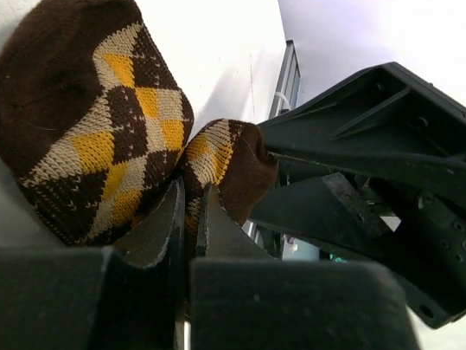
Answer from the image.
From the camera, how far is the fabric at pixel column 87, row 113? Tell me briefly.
Close to 4 inches.
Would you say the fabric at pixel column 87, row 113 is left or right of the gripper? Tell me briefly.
Left, as far as I can tell.
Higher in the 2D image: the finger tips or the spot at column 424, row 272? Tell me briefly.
The finger tips are higher in the 2D image.
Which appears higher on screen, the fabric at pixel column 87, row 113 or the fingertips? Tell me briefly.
The fabric at pixel column 87, row 113 is higher in the camera image.
